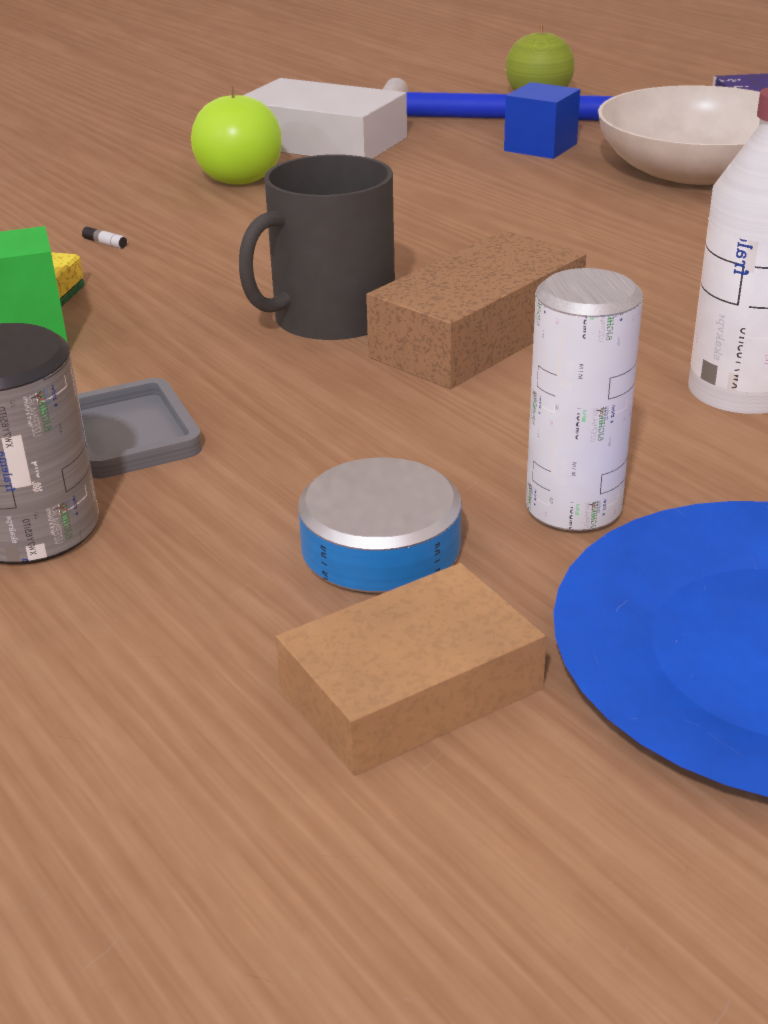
Checking the cube at <541, 120> against the box at <409, 665>, the one with less depth is the box.
Given the spot at <315, 147> and the can at <379, 524>, the farther one from the lens is the spot at <315, 147>.
Seen from the camera, the spot at <518, 417> lies at a depth of 78.3 cm.
The depth of the spot at <41, 803> is 51.9 cm.
In this photo, of the spot at <338, 598> and the spot at <39, 284>, the one closer to the camera is the spot at <338, 598>.
Between the can at <379, 524> and the spot at <513, 582>, the distance is 7.7 cm.
